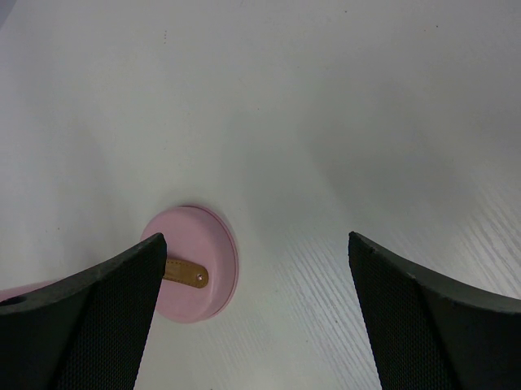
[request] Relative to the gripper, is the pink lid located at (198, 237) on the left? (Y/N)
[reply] Y
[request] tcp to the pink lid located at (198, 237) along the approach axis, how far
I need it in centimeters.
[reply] 6.6 centimeters
